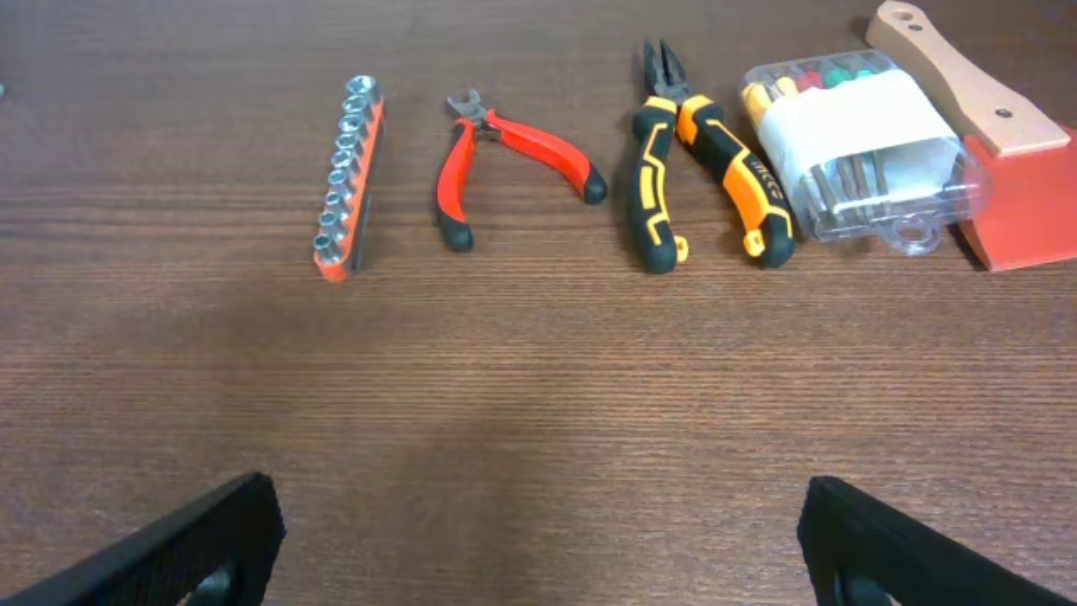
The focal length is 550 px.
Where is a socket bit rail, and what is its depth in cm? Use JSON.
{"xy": [350, 177], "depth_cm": 26.3}
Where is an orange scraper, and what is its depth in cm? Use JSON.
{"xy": [993, 143], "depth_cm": 24.7}
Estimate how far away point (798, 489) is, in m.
0.19
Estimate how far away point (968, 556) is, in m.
0.07
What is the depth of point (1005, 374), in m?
0.20
